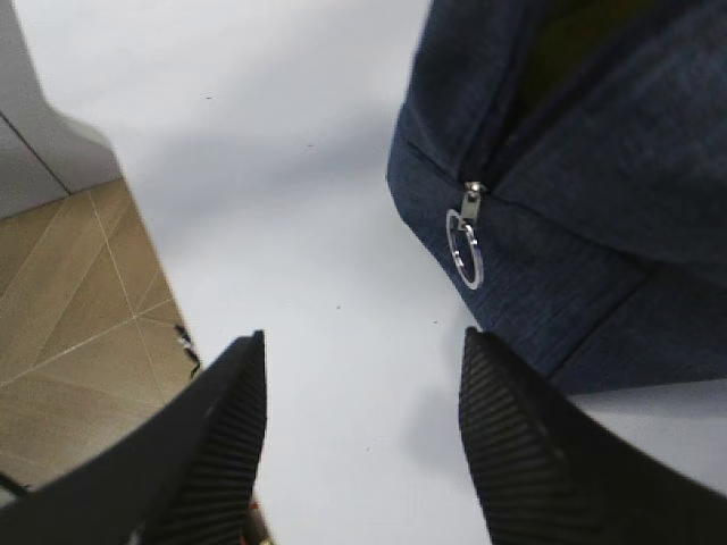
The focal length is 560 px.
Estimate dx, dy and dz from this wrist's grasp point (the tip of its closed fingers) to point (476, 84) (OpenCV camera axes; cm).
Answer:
(3.0, -6.9, 2.5)

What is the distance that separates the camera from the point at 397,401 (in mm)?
251

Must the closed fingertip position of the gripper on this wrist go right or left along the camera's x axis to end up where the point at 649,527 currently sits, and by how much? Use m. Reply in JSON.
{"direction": "right", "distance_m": 0.030}

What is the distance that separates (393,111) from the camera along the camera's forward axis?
1.134 ft

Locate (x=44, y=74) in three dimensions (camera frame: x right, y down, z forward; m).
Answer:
(-0.213, -0.117, 0.372)

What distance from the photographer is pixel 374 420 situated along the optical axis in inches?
9.70

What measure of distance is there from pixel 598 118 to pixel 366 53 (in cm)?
26.7

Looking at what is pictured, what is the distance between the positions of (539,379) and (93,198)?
1297mm

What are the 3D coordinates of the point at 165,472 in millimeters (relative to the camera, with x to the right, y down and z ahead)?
(-25, 28, 70)

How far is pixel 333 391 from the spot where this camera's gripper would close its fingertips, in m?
0.140

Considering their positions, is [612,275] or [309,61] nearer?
[612,275]

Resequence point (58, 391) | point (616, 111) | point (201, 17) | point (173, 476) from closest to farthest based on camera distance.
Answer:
point (173, 476) < point (616, 111) < point (201, 17) < point (58, 391)

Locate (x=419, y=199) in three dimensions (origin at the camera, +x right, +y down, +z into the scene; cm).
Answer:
(2.1, -2.0, 21.6)

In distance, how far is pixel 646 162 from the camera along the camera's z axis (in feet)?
0.432

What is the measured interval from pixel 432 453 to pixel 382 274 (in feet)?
0.301

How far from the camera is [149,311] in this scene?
3.495 feet

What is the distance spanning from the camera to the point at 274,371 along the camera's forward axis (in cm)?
26.2

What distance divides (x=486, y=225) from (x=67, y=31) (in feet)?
1.186

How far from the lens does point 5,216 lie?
3.852 feet

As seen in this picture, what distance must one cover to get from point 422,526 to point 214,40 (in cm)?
33.3

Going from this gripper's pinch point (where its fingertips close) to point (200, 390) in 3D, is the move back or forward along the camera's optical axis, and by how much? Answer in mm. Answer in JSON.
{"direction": "back", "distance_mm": 29}

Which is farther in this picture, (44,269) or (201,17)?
(44,269)

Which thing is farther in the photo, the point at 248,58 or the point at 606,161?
the point at 248,58

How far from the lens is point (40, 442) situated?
36.93 inches

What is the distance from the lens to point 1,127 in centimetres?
103.2

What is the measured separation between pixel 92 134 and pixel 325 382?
0.222 m

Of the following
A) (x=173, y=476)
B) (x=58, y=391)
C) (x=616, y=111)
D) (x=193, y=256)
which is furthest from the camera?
(x=58, y=391)
